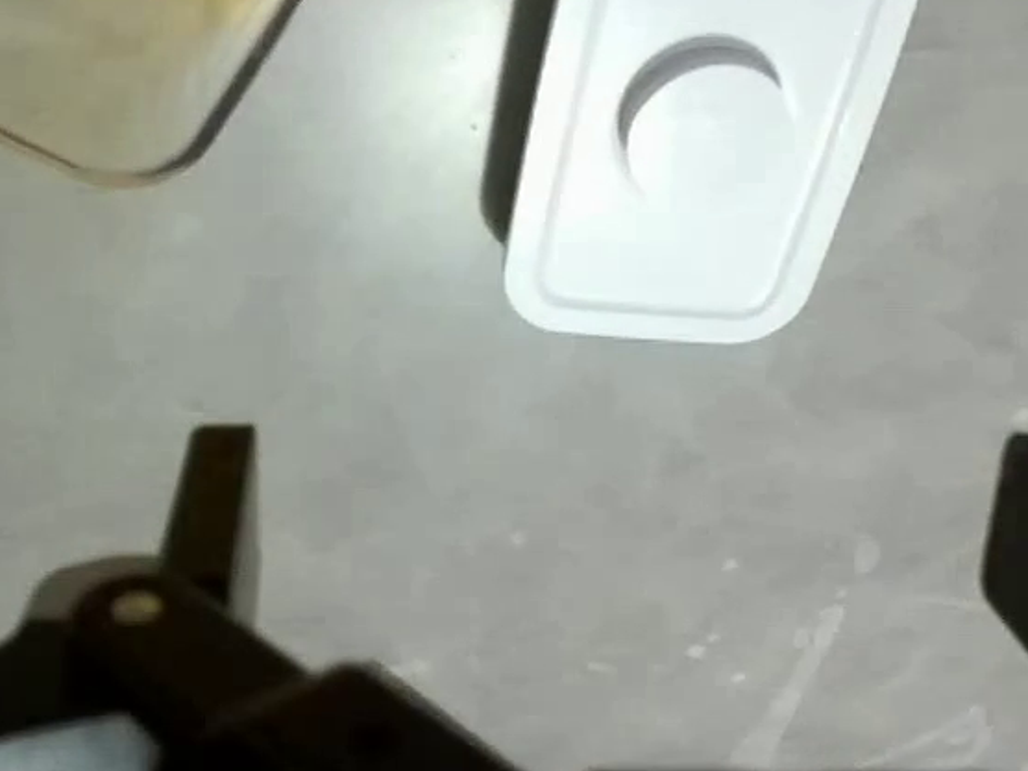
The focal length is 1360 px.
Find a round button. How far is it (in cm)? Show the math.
Position in the image: (705, 115)
Endpoints: (622, 122), (786, 122)
Size in the image = 786 - 622 = 164 px
Real size: about 5.0 cm
Depth = focal length * real size / size in the image = 1360 * 5.0 / 164 = 41.5 cm
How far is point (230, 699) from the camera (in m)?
0.10
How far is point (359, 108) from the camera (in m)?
0.45
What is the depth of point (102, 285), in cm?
48.5
